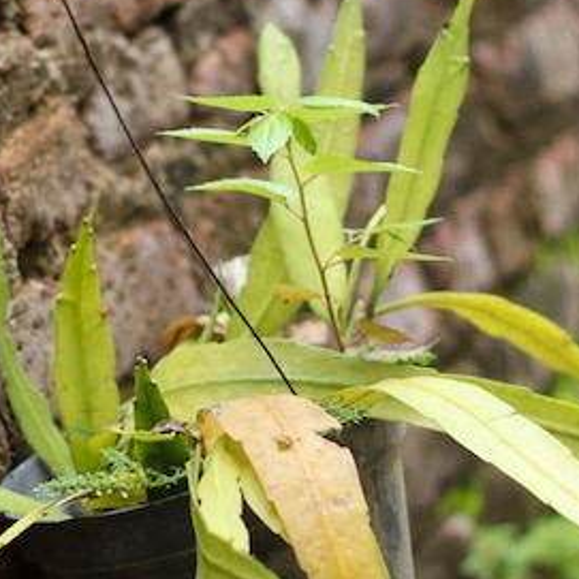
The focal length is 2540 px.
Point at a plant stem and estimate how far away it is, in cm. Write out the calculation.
Position in the image: (315, 253)
Edge pixels: (289, 142), (340, 351)
Size in the image = sqrt((340 - 289)^2 + (351 - 142)^2) = 215 px
Physical size ≈ 11.5 cm
Distance from the camera = focal length * physical size / size in the image = 2540 * 11.5 / 215 = 135.9 cm
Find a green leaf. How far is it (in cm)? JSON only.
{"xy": [428, 124], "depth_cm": 142.7}
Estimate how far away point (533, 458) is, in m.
1.22
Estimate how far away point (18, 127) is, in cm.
146.2
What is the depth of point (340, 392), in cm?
132.2
